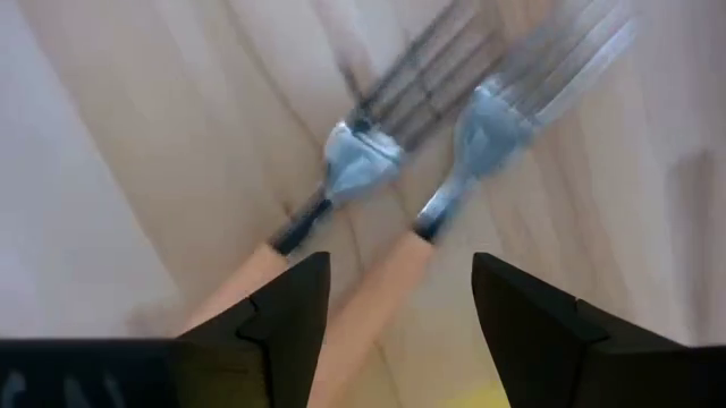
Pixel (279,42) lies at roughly 4.3 inches from the camera.
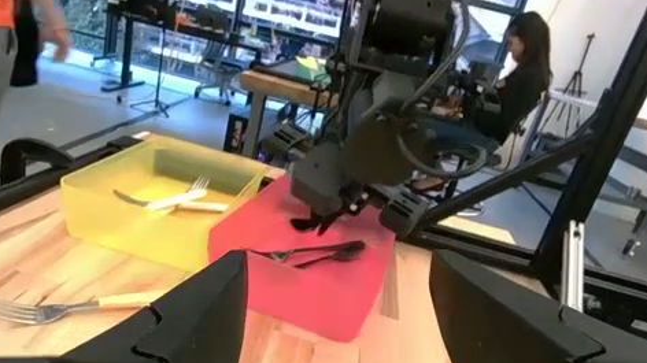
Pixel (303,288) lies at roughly 17.1 inches from the camera.
